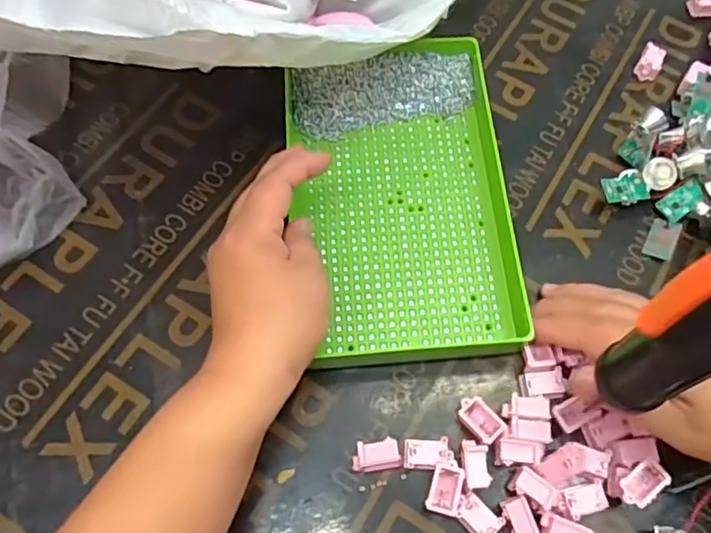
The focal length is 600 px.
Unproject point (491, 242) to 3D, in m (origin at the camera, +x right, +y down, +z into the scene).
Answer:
(0.097, -0.017, 0.421)

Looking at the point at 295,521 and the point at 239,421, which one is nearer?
the point at 239,421

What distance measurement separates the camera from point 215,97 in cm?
48.1

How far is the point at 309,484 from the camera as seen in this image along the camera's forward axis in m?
0.37

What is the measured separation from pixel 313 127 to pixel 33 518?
309 millimetres

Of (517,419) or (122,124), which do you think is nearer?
(517,419)

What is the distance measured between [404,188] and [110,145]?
0.22m

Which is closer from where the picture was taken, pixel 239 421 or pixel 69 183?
pixel 239 421

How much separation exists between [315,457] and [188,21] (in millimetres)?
255

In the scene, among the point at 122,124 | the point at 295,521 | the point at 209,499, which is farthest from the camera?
the point at 122,124

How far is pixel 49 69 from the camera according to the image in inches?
18.59

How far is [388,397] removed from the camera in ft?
1.28

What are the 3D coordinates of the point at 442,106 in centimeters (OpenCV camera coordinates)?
(6.7, -12.3, 46.3)

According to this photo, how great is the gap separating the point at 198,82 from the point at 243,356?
26.6 cm

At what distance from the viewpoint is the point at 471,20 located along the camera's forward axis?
51.9cm

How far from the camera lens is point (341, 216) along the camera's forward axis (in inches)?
17.10

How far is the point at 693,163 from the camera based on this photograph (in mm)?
410

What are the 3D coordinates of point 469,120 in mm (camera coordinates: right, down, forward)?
(88, -113, 462)

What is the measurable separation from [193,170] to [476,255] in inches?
8.64

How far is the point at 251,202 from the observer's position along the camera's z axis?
35.0cm

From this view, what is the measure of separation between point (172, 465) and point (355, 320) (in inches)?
6.02

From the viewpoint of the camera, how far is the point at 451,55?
46.8 cm

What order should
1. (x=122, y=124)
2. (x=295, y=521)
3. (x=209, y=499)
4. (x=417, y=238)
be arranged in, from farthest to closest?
(x=122, y=124), (x=417, y=238), (x=295, y=521), (x=209, y=499)
